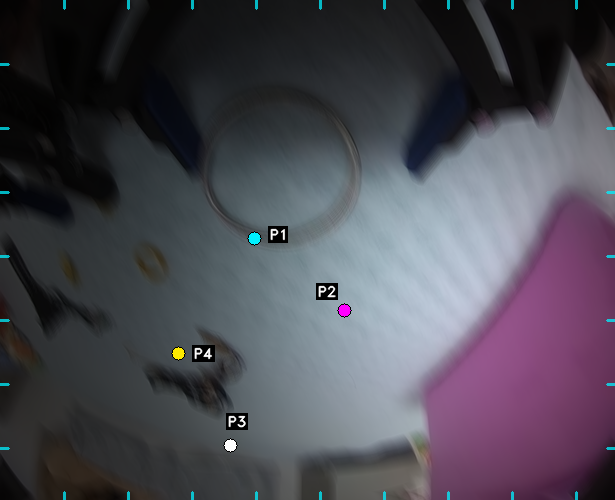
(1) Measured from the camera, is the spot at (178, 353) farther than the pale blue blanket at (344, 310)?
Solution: yes
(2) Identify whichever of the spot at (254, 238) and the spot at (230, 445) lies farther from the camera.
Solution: the spot at (230, 445)
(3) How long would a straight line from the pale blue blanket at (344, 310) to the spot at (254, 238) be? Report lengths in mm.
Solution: 77mm
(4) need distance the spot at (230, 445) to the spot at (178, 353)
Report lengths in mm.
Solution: 795mm
